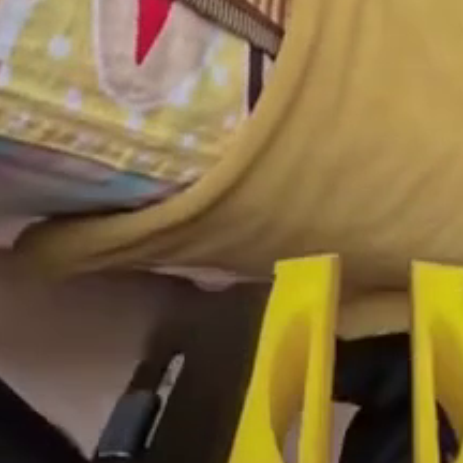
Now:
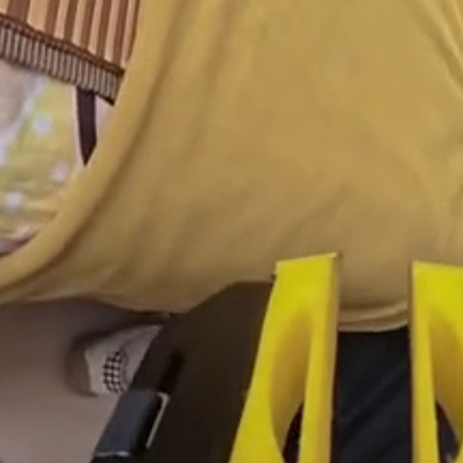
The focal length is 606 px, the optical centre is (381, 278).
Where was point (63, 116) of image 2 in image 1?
[236, 68]
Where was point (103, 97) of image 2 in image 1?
[268, 54]
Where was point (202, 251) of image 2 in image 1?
[337, 206]
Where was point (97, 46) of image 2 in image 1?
[266, 6]
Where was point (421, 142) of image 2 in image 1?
out of view
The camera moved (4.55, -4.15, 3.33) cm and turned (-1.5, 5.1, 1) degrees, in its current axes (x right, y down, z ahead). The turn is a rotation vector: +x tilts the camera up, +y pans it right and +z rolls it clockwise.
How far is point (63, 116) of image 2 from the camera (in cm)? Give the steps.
Match in image 1: (236, 68)
Lens distortion: too large to triangulate
Estimated depth ≈ 25.7 cm
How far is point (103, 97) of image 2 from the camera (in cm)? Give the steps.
Match in image 1: (268, 54)
Lens distortion: too large to triangulate
Estimated depth ≈ 27.2 cm
